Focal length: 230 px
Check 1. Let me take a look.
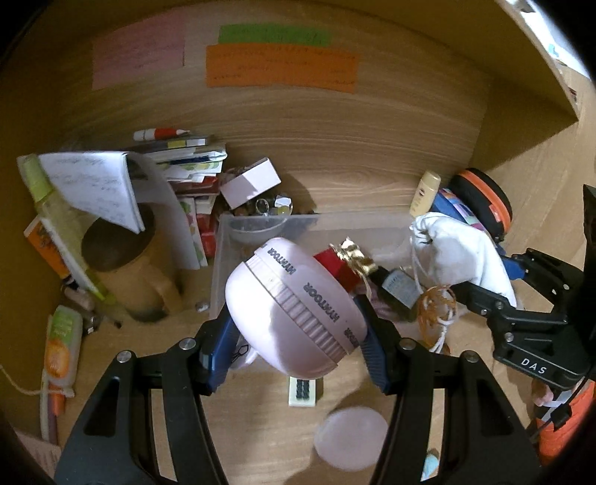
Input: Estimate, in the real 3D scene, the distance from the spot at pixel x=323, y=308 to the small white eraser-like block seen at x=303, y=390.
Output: That's roughly 6.0 inches.
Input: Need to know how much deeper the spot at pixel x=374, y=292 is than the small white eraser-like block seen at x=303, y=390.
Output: The spot at pixel x=374, y=292 is 2.2 inches farther back.
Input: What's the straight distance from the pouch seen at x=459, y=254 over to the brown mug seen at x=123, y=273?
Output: About 10.4 inches apart.
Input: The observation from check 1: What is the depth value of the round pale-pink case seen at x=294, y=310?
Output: Approximately 3.0 inches.
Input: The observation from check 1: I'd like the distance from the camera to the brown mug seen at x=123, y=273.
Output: Somewhere near 6.1 inches.
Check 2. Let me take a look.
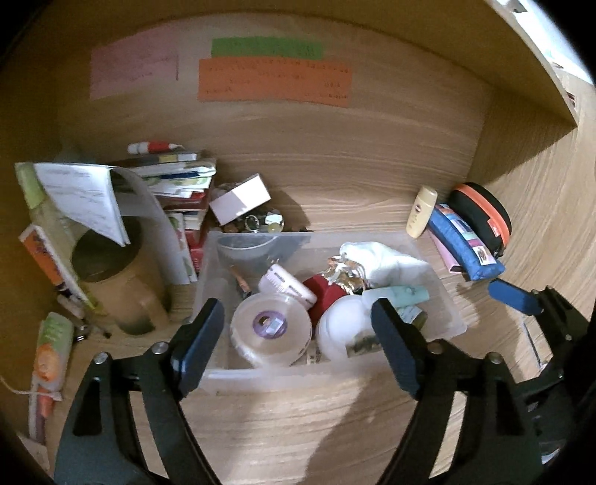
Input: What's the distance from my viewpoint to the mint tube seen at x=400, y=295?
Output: Roughly 7.7 inches from the viewpoint.
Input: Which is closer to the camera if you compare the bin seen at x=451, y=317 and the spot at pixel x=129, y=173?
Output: That's the spot at pixel x=129, y=173.
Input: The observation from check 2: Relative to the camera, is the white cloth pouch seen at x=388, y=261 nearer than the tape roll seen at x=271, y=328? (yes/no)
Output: No.
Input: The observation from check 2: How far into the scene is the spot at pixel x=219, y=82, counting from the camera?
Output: 9.0 inches from the camera.
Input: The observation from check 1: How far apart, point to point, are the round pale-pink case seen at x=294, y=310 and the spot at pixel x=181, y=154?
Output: roughly 8.9 inches
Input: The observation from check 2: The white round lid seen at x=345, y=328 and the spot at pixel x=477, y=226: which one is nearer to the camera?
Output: The white round lid seen at x=345, y=328 is closer.
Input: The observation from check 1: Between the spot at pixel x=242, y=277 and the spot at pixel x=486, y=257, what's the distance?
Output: My estimate is 6.1 inches.
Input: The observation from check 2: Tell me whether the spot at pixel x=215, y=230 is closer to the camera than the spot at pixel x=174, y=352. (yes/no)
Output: No.
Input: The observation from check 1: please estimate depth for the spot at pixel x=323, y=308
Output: Roughly 3.1 inches.
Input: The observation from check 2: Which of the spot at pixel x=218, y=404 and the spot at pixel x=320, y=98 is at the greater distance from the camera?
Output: Probably the spot at pixel x=320, y=98.
